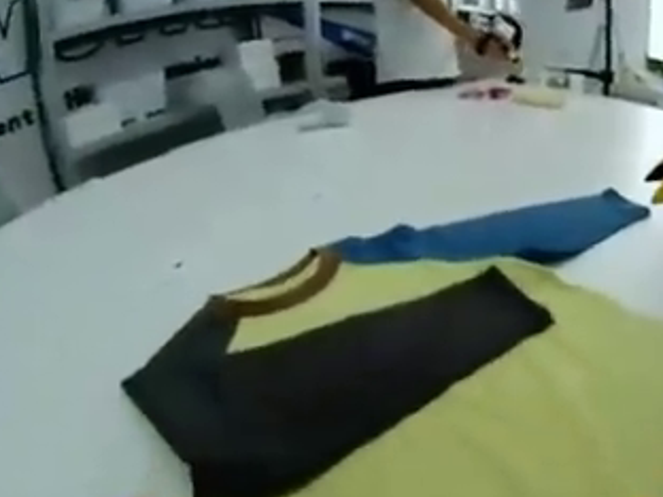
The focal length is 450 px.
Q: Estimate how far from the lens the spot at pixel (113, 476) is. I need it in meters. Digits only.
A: 0.238
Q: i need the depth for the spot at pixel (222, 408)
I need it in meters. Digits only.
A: 0.274
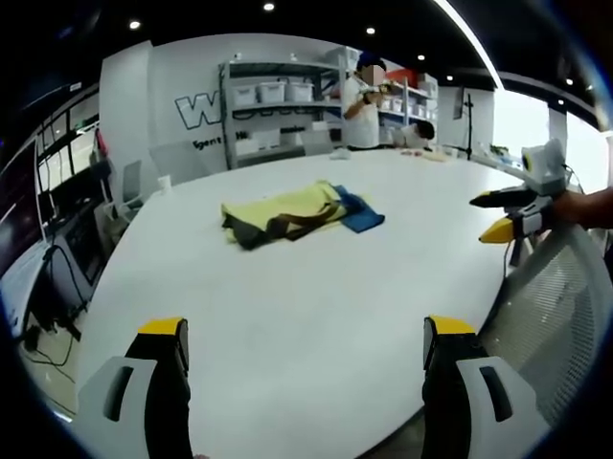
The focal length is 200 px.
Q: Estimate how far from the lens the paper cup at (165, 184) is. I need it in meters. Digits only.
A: 0.744
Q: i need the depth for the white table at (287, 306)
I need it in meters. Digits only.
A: 0.238
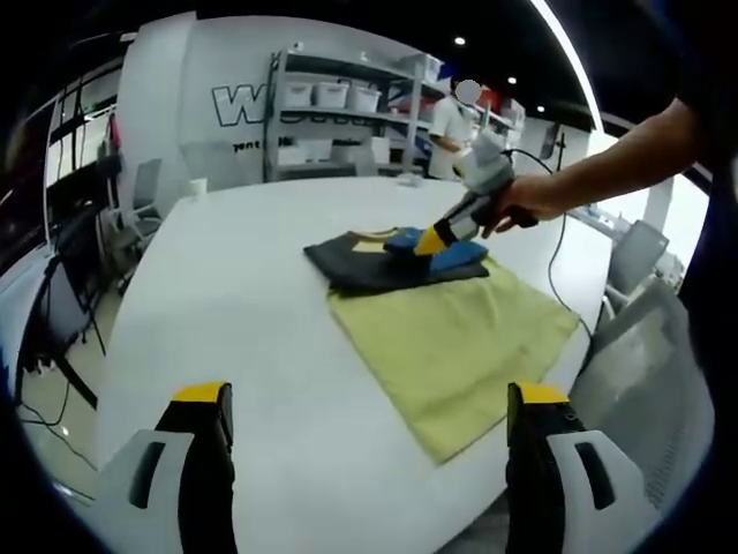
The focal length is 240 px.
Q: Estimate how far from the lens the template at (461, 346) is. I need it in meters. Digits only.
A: 0.265
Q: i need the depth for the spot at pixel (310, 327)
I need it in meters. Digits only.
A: 0.272
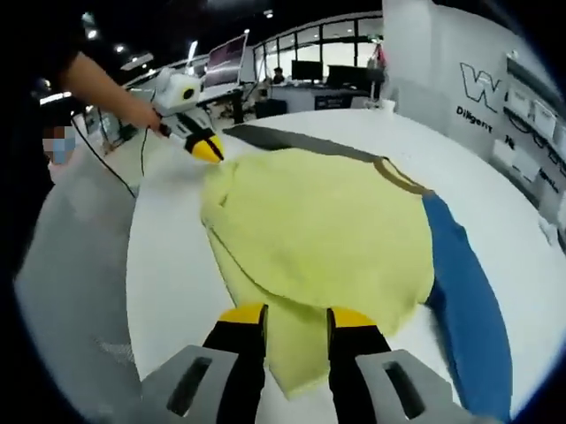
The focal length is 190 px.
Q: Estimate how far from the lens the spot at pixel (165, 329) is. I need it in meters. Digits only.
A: 0.123
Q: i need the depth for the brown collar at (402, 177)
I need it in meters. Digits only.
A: 0.294
